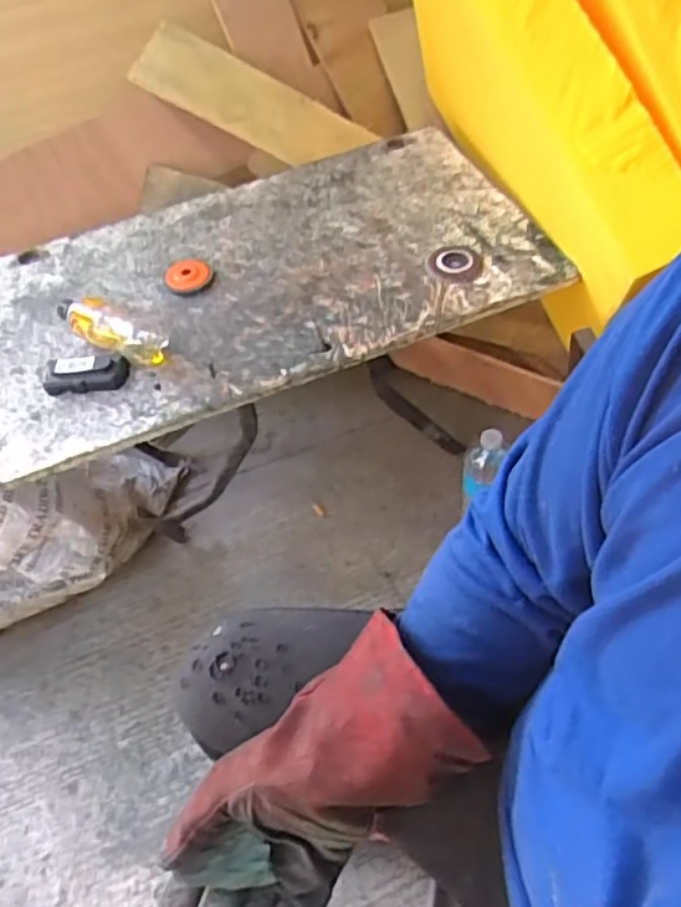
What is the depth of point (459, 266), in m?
1.00
